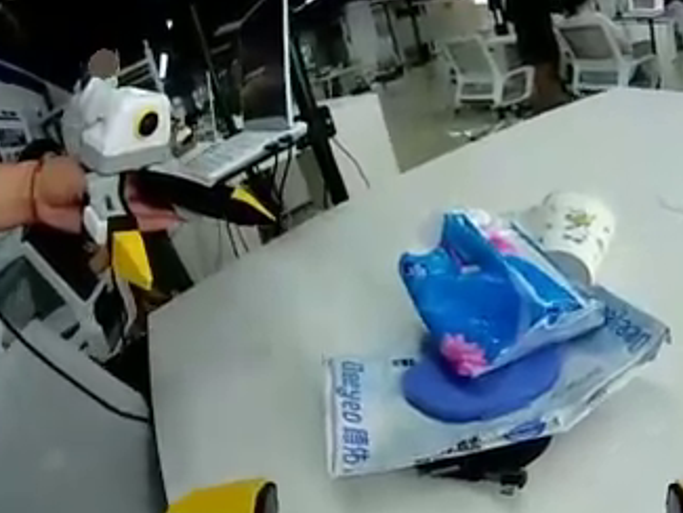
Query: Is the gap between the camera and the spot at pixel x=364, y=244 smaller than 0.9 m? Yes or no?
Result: yes
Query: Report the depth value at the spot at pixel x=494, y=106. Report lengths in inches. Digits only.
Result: 116.0
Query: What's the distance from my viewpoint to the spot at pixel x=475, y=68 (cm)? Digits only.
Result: 300.9
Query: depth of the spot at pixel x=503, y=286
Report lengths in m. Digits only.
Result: 0.273
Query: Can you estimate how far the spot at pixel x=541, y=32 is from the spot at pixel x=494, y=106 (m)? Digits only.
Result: 0.752
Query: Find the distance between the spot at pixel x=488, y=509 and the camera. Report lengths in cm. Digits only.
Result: 20.5
